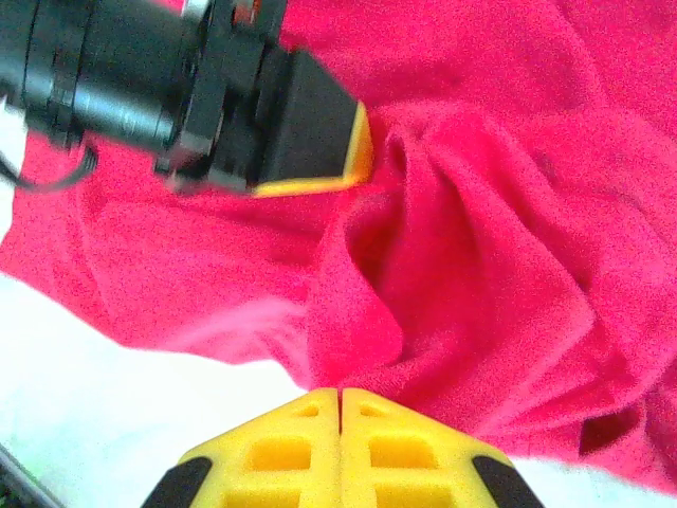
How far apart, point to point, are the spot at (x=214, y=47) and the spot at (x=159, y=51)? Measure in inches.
roughly 1.1 inches
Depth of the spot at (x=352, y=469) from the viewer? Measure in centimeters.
roughly 6.0 centimeters
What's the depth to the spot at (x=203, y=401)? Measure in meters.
roughly 0.314 meters
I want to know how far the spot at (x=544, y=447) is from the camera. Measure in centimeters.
roughly 18.9 centimeters
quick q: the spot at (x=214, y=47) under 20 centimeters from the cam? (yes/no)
yes
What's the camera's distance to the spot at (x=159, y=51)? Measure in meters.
roughly 0.143 meters
